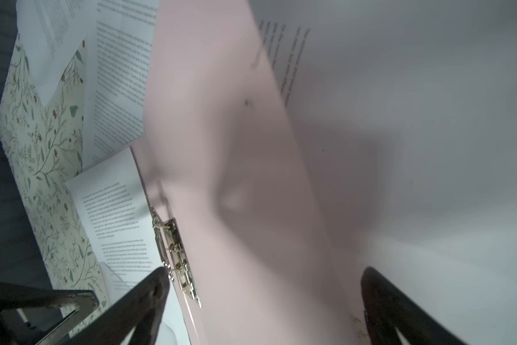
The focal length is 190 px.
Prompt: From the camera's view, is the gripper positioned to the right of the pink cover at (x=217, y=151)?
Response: yes

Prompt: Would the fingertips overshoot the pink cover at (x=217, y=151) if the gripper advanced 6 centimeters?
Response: no

